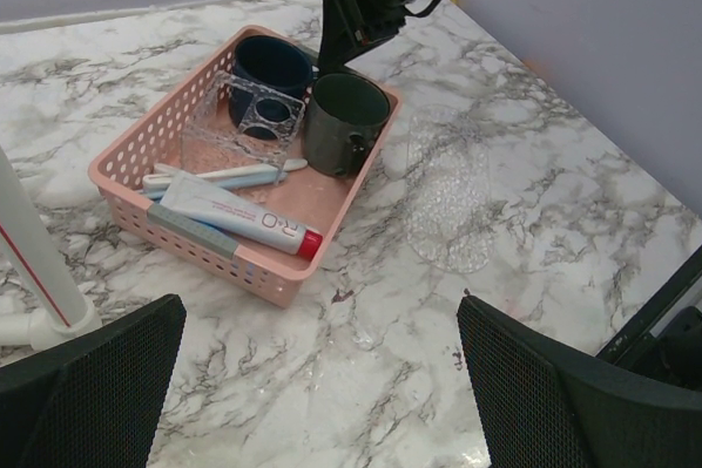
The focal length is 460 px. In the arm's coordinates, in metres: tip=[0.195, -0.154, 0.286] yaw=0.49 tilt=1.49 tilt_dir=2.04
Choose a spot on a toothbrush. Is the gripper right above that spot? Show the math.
Toothbrush: at (225, 176)
Where the gripper would land: (247, 463)
Error right in the picture ≈ -0.055 m
Error up in the picture ≈ 0.266 m
Picture right, in the arm's axes = (cos(yaw), sin(yaw)) = (cos(0.49), sin(0.49)) = (0.882, 0.471)
Picture up, in the arm's axes = (-sin(yaw), cos(yaw)) = (-0.471, 0.882)
Move = error right × picture right + error up × picture up = -0.055 × (0.882, 0.471) + 0.266 × (-0.471, 0.882) = (-0.174, 0.209) m
Goal = tip + move = (0.195, -0.154) + (-0.174, 0.209) = (0.021, 0.055) m
Distance to move = √((-0.174)² + 0.209²) = 0.272 m
Lined up (within 0.02 m)? 0.272 ≥ 0.02, so no
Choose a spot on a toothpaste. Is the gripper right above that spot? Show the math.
Toothpaste: at (237, 217)
Where the gripper would land: (247, 463)
Error right in the picture ≈ -0.037 m
Error up in the picture ≈ 0.215 m
Picture right, in the arm's axes = (cos(yaw), sin(yaw)) = (cos(0.49), sin(0.49)) = (0.882, 0.471)
Picture up, in the arm's axes = (-sin(yaw), cos(yaw)) = (-0.471, 0.882)
Move = error right × picture right + error up × picture up = -0.037 × (0.882, 0.471) + 0.215 × (-0.471, 0.882) = (-0.134, 0.172) m
Goal = tip + move = (0.195, -0.154) + (-0.134, 0.172) = (0.061, 0.018) m
Distance to move = √((-0.134)² + 0.172²) = 0.218 m
Lined up (within 0.02 m)? 0.218 ≥ 0.02, so no
